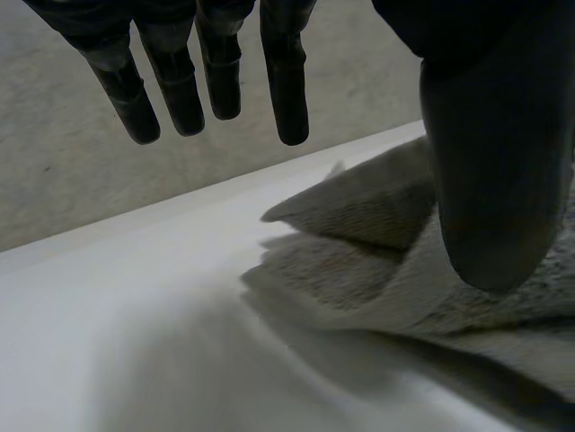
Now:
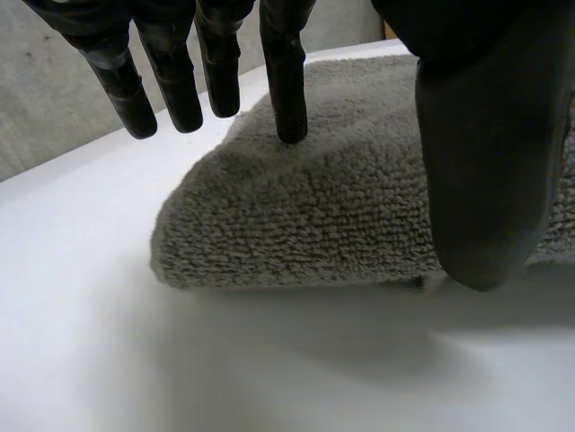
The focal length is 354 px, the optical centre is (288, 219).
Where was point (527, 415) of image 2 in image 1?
out of view
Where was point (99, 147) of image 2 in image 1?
[259, 177]
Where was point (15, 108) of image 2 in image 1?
[202, 137]
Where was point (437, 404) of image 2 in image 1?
out of view
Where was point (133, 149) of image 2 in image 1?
[294, 182]
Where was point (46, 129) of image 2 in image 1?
[219, 157]
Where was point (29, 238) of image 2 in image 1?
[214, 242]
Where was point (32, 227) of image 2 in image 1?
[215, 233]
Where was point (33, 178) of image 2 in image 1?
[205, 196]
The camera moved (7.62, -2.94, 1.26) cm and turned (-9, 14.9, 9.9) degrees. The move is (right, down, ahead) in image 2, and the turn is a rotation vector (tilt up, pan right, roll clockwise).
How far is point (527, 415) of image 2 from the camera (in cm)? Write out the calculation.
Same point in image 1: out of view, so can't triangulate
Depth by eye ≈ 12.2 cm
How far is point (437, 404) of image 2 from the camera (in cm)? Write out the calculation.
Same point in image 1: out of view, so can't triangulate
Depth by eye ≈ 13.1 cm
